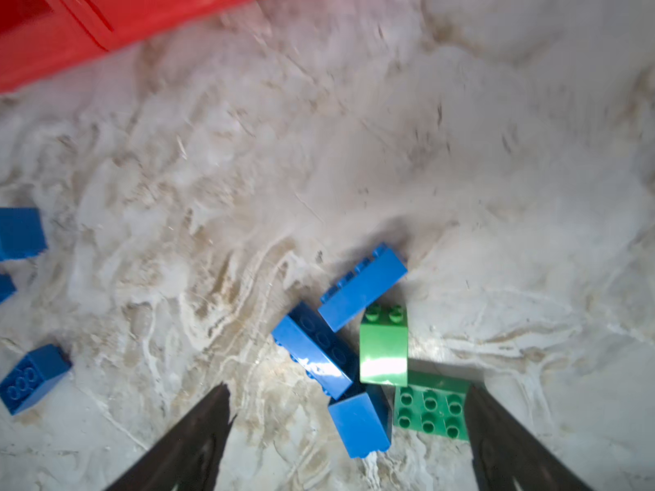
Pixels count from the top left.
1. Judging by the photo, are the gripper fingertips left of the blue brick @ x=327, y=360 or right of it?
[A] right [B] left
A
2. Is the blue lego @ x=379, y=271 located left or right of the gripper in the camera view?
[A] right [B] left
A
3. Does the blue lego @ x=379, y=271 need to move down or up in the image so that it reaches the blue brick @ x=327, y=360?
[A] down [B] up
A
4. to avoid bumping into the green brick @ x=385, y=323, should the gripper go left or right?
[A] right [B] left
B
